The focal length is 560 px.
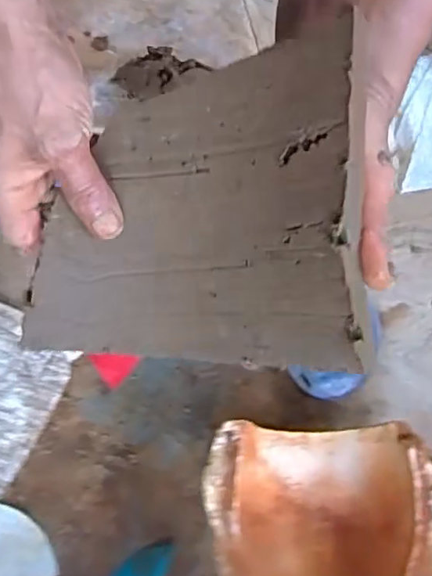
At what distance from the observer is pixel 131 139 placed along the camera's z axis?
0.363m

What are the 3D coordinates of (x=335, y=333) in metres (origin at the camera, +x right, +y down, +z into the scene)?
(0.061, 0.021, 0.283)

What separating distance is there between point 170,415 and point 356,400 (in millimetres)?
195

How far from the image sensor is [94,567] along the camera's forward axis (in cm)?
51.7

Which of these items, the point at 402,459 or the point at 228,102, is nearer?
the point at 228,102

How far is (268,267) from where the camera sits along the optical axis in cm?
31.2

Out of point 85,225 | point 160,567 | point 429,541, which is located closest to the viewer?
point 85,225

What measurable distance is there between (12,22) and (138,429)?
40.6 cm

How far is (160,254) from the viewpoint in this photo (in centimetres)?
34.2

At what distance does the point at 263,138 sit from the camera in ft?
1.070

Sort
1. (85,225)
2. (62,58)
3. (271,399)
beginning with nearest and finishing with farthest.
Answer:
(62,58)
(85,225)
(271,399)

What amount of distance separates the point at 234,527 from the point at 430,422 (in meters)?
0.249

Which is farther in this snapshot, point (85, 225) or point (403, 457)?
point (403, 457)

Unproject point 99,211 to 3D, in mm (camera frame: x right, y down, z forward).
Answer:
(-68, -47, 335)

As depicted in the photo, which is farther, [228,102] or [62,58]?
[228,102]

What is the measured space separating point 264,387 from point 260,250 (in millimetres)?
322

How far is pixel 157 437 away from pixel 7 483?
139 mm

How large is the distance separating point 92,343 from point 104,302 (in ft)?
0.082

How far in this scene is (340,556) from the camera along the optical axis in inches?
20.39

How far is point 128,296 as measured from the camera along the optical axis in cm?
34.2

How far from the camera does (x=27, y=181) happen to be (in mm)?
325

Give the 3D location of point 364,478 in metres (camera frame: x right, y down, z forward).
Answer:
(0.136, 0.169, 0.524)

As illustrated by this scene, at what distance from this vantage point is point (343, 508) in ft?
1.740
